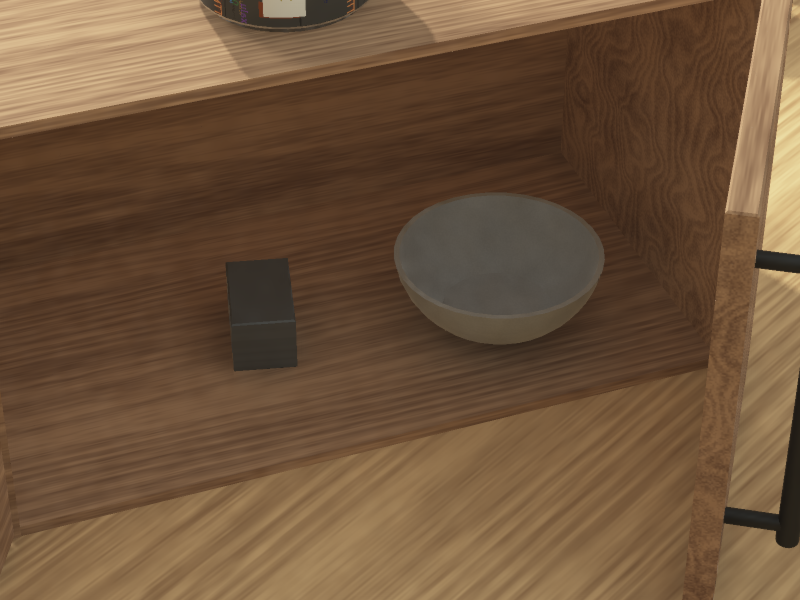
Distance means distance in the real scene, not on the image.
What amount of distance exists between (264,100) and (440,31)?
250mm

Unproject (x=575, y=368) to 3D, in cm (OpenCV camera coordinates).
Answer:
(9.3, 3.6, 117.0)

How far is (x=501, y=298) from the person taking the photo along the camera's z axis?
121.1cm

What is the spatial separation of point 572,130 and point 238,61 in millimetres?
367

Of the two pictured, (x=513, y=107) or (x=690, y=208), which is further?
(x=513, y=107)

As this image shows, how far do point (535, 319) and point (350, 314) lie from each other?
0.115 m

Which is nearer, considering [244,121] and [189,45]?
[189,45]

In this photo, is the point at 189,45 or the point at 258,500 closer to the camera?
the point at 189,45

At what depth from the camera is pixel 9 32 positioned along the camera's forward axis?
100.0 centimetres

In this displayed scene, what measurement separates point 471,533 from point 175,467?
0.502 ft

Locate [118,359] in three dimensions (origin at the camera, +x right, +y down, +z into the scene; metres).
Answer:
(-0.149, 0.032, 1.176)

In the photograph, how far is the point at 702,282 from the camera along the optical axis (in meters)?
1.173

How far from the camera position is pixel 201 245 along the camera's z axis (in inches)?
49.46

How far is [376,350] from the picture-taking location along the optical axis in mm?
1182

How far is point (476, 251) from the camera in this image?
123.0cm

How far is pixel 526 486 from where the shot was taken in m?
1.107

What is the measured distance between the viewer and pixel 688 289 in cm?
119.2
